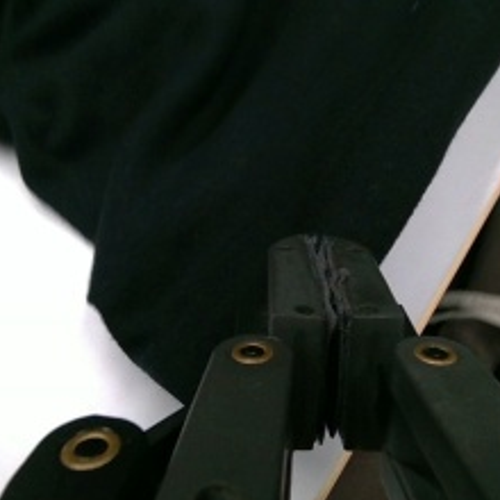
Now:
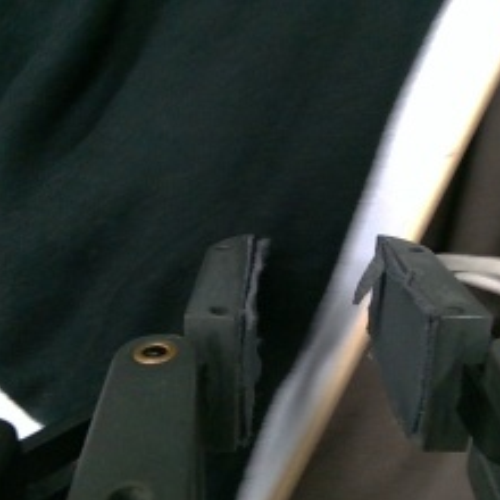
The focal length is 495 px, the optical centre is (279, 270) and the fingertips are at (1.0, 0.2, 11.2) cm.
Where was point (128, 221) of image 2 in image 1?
[225, 215]
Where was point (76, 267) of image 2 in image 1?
[180, 246]
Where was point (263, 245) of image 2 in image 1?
[327, 246]
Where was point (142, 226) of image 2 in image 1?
[235, 220]
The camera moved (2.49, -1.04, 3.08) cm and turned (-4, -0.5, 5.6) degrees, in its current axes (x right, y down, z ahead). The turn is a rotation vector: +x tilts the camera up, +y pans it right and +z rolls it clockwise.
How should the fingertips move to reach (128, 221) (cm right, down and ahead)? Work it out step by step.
In image 1: (225, 215)
Lens distortion: small
Corrected for the turn = (225, 215) rotated by (4, 0.5, -5.6) degrees = (222, 185)
Parallax in x = 222 - 128 = 94 px
Pixels from centre = 222 - 279 = -57 px
Depth = (focal length × move right - pixels from centre × move ahead) / parallax = (495 × 2.49 - (-57) × 3.08) / 94 = (1232.55 - (-175.56)) / 94 = 1408.11 / 94 = 15.0 cm
Right of the camera = (x - centre x) × depth / focal length = (128 - 279) × 15.0 / 495 = -4.6 cm
Down from the camera = (y - centre y) × depth / focal length = (221 - 270) × 15.0 / 495 = -1.5 cm
Offset = (right, down, depth) - fingertips = (-4.6, -1.5, 15.0) - (1.0, 0.2, 11.2) = (-5.6, -1.7, 3.8) cm
Between the fingers? no
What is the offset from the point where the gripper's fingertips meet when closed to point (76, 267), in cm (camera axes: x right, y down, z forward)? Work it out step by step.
In image 1: (180, 246)
Lens distortion: small
Corrected for the turn = (180, 246) rotated by (4, 0.5, -5.6) degrees = (180, 221)
Parallax in x = 180 - 76 = 104 px
Pixels from centre = 180 - 279 = -99 px
Depth = (focal length × move right - pixels from centre × move ahead) / parallax = (495 × 2.49 - (-99) × 3.08) / 104 = (1232.55 - (-304.92)) / 104 = 1537.47 / 104 = 14.8 cm
Right of the camera = (x - centre x) × depth / focal length = (76 - 279) × 14.8 / 495 = -6.1 cm
Down from the camera = (y - centre y) × depth / focal length = (267 - 270) × 14.8 / 495 = -0.1 cm
Offset = (right, down, depth) - fingertips = (-6.1, -0.1, 14.8) - (1.0, 0.2, 11.2) = (-7.1, -0.3, 3.6) cm
Between the fingers? no
